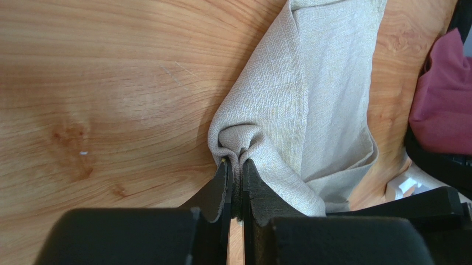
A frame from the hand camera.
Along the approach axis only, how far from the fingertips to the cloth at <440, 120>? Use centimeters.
20.8 centimeters
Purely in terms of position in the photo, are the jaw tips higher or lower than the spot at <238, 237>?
Higher
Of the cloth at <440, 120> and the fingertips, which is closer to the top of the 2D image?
The cloth at <440, 120>
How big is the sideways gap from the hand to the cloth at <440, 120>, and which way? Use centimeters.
Right 35.2 centimeters
